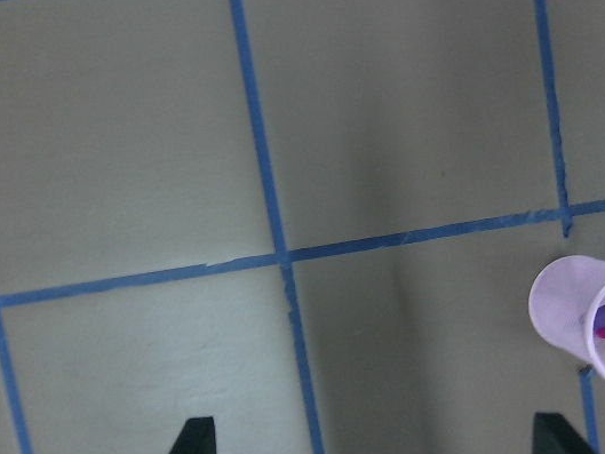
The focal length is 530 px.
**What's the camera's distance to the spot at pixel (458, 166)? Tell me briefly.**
Measured from the camera, the spot at pixel (458, 166) is 43.5 cm away.

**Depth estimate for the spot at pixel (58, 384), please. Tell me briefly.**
From the lens, the spot at pixel (58, 384) is about 44.7 cm away.

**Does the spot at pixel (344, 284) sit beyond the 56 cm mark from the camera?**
no

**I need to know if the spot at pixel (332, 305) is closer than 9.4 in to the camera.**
no

